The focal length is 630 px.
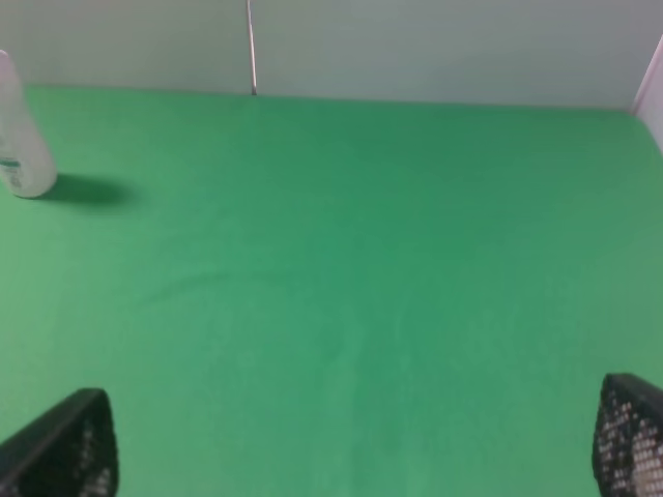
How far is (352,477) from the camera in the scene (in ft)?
1.232

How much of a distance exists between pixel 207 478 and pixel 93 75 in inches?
18.87

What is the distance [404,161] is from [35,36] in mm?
395

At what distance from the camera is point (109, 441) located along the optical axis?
0.102 m

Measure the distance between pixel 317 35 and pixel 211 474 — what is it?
1.462 feet

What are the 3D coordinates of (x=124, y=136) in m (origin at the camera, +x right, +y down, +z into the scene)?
(-0.206, -0.113, 0.626)

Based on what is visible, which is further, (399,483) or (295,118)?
(295,118)

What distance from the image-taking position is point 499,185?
1.954ft

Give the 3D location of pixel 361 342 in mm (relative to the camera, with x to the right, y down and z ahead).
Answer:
(19, 66, 452)

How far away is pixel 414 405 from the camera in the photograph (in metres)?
0.415

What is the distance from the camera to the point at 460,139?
2.128 feet

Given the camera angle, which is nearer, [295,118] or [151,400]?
[151,400]

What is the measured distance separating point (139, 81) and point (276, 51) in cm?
15.3

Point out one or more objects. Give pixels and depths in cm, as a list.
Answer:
- white bottle (18,146): 51.4 cm

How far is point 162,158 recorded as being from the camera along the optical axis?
0.603 metres

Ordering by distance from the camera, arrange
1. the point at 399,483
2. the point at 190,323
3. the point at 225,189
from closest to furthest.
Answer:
the point at 399,483 → the point at 190,323 → the point at 225,189

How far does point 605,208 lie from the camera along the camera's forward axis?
1.898ft

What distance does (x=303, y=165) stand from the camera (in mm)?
605
